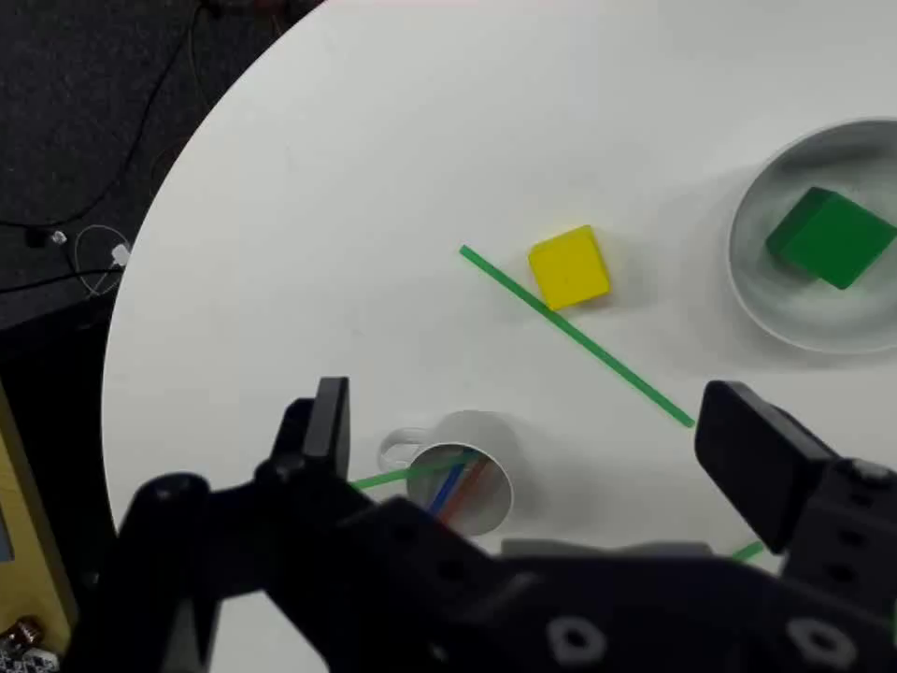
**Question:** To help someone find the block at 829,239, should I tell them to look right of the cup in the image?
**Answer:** yes

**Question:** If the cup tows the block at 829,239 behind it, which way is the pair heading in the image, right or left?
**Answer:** left

